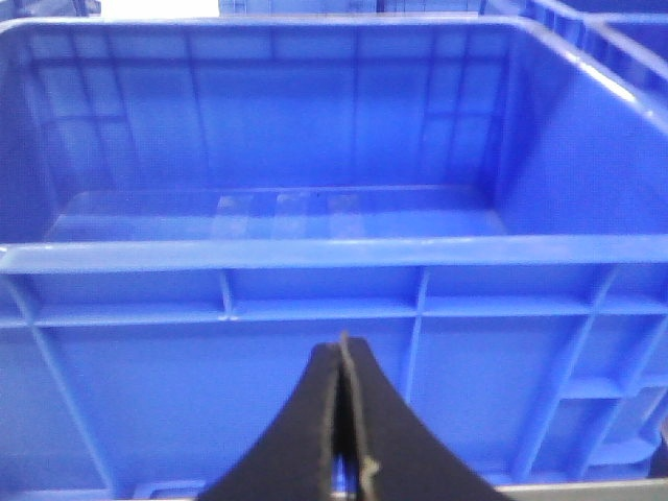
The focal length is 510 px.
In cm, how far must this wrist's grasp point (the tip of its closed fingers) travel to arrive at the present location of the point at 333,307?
6.1

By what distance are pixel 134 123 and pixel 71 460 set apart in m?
0.297

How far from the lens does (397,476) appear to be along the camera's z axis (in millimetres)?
66

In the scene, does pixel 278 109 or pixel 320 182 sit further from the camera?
pixel 320 182

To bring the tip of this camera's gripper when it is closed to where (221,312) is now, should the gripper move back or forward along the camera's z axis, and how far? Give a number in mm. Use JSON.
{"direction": "forward", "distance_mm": 58}

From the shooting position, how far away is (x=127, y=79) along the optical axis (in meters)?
0.419

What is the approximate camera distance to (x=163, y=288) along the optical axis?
170 mm

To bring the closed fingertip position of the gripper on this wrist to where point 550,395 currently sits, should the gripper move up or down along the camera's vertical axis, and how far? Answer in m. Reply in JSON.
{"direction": "down", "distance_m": 0.032}

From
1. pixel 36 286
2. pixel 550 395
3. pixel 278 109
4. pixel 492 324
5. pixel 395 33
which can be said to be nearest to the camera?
pixel 36 286

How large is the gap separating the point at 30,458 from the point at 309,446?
0.686ft

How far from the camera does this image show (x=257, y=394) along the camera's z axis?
0.207m

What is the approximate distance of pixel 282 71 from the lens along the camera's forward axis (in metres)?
0.418

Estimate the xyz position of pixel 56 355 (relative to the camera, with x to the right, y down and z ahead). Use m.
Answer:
(-0.101, 0.041, 0.185)

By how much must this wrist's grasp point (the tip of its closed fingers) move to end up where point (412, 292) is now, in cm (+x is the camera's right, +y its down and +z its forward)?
(2.5, -1.3, 6.0)

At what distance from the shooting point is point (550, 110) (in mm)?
351

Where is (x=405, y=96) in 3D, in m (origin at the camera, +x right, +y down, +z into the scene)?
(0.057, -0.121, 0.433)

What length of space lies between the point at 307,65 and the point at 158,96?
0.127 metres

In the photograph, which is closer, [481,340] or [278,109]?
[481,340]

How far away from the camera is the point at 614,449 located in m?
0.243

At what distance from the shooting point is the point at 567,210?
32.9cm

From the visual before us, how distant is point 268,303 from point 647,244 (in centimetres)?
12.7

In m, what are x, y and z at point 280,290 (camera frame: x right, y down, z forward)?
(-0.020, 0.017, 0.174)

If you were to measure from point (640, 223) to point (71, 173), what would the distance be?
17.33 inches

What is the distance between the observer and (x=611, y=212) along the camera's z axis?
28.2cm

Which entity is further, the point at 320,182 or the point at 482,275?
the point at 320,182

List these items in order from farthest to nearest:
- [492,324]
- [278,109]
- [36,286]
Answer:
[278,109]
[492,324]
[36,286]

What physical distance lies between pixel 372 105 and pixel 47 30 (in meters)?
0.260
